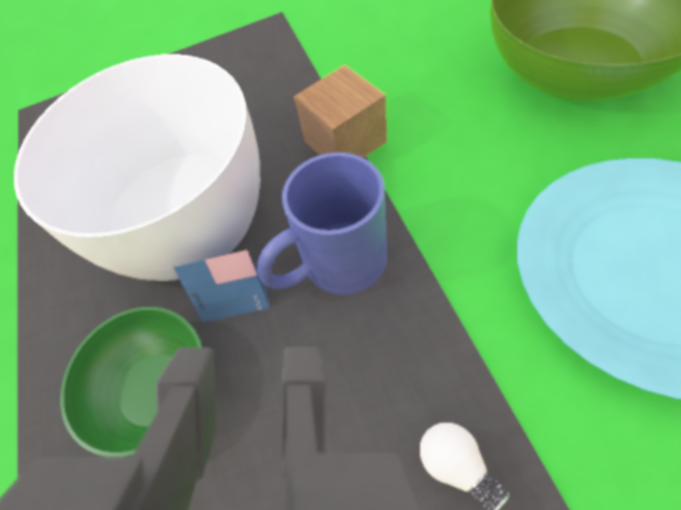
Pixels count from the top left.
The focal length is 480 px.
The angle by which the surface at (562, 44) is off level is 0°.
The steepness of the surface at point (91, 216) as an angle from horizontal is 70°.
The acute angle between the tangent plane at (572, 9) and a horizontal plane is 47°.
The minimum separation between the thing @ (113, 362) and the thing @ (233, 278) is 17 mm.
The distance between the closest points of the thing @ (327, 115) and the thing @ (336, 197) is 55 mm.
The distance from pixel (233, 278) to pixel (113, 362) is 116 mm.
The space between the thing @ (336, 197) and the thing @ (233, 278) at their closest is 8 mm.
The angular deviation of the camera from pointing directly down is 31°.
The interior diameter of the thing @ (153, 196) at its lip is 180 mm.
